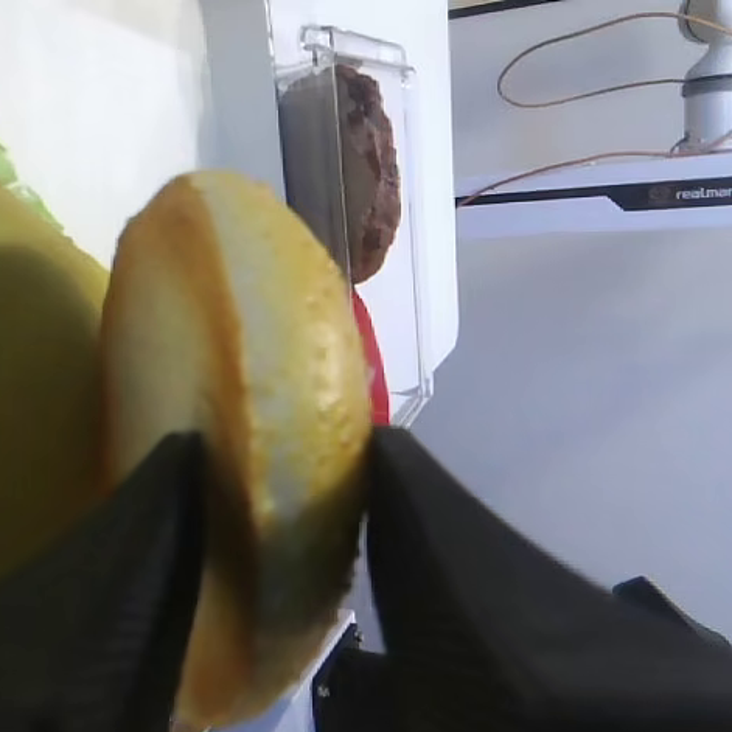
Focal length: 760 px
Compared with the fingertips, the bun near column 232, row 342 sits off to the side by 0.7 centimeters left.
To face the bun near column 232, row 342 head-on, the arm should shift in its camera frame up.
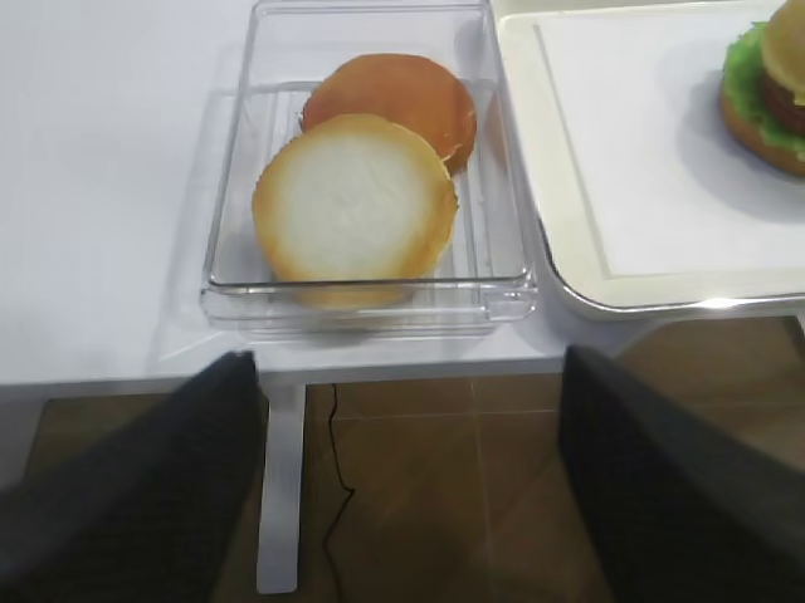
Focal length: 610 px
Compared with the fingertips, the hamburger near column 764, row 68 sits off to the side by 19.8 centimeters right.
To face the bun near column 404, row 88 head-on, the arm should shift in its camera frame up.
